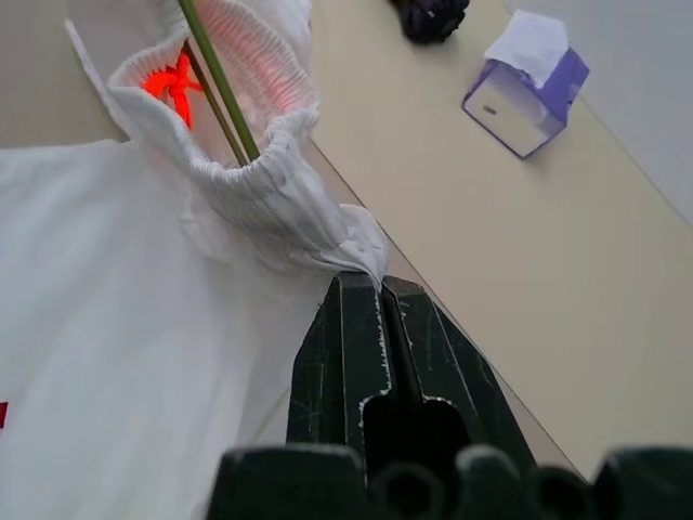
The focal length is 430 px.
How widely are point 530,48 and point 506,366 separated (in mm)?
316

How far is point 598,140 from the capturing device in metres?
0.543

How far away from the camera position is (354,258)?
0.285 feet

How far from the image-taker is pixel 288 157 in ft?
0.265

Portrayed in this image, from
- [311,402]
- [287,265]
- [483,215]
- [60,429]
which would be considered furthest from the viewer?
[483,215]

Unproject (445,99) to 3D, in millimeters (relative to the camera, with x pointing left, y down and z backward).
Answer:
(-107, -165, -448)

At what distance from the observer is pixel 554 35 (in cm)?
44.1

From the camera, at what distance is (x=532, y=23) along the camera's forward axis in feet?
1.475

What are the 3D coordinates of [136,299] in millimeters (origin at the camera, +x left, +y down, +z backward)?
(118, 24, -247)

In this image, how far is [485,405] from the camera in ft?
0.195

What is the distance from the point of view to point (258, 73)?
4.94 inches

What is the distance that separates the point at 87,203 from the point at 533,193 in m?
0.402

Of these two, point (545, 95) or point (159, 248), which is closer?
point (159, 248)

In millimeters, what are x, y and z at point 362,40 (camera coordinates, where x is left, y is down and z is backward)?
(-20, -216, -426)

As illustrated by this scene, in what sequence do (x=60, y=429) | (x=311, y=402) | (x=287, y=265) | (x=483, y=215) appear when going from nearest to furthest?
(x=311, y=402), (x=287, y=265), (x=60, y=429), (x=483, y=215)

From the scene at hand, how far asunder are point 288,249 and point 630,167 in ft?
1.988

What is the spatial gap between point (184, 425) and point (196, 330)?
0.052 meters

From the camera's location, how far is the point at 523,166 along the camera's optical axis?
456 mm

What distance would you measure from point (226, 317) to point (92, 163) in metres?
0.130

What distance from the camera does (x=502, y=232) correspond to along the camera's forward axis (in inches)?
16.01

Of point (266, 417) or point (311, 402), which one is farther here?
point (266, 417)

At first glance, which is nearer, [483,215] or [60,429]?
[60,429]

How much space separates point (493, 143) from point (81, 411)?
422 millimetres
